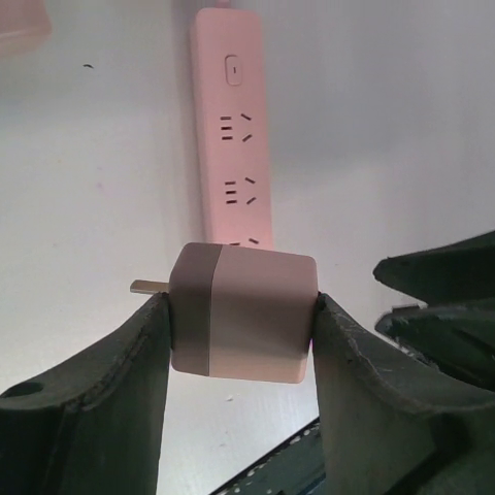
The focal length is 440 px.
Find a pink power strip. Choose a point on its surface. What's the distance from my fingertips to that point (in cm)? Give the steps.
Where the fingertips would meet: pixel (243, 302), depth ≈ 14.9 cm
Pink power strip: pixel (225, 35), depth ≈ 28.4 cm
Ahead = object depth − fingertip depth = 28.4 − 14.9 = 13.5 cm
Right of the fingertips ≈ -1.3 cm
Down from the fingertips ≈ -15.6 cm
Straight-line distance = √(ahead² + right² + down²) = √(13.5² + (-1.3)² + (-15.6)²) = 20.7 cm
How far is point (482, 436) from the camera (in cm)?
4.5
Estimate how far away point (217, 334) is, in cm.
13.4
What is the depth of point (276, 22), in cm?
34.0
